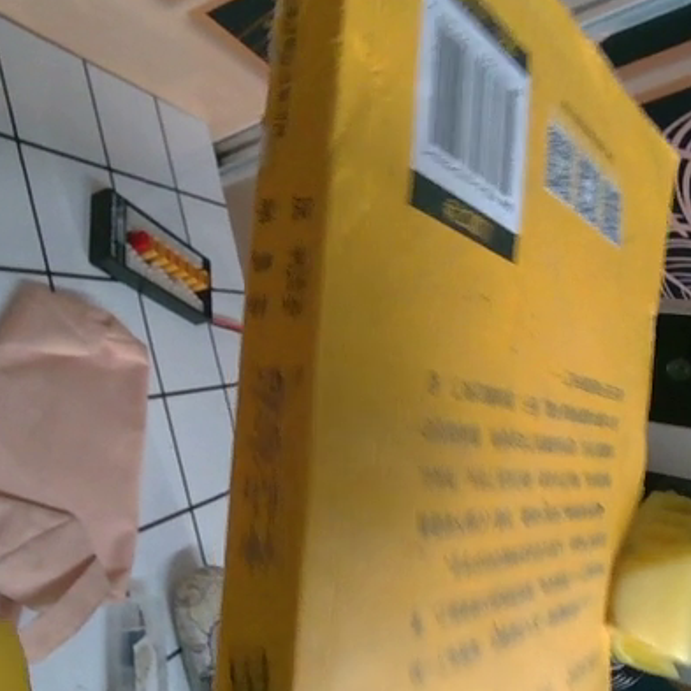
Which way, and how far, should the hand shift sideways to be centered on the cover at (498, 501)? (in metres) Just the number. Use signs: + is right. 0.024
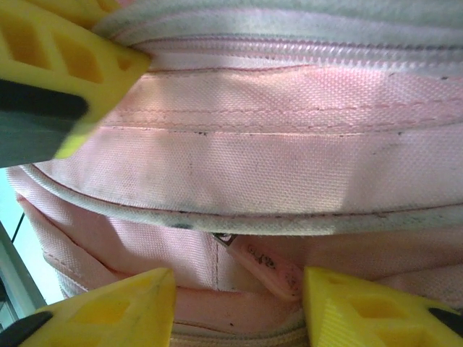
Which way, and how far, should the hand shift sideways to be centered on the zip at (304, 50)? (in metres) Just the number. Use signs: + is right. 0.016
